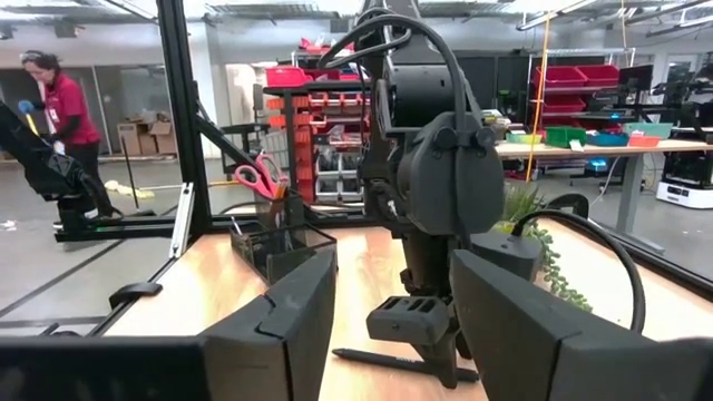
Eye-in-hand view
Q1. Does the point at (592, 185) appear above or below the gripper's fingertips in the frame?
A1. above

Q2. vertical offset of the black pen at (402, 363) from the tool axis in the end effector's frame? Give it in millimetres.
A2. down by 207 mm

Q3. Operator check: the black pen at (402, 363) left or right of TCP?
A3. right

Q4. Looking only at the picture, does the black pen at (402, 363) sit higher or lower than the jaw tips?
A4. lower

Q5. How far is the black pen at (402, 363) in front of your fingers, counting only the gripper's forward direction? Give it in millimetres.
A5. 170 mm

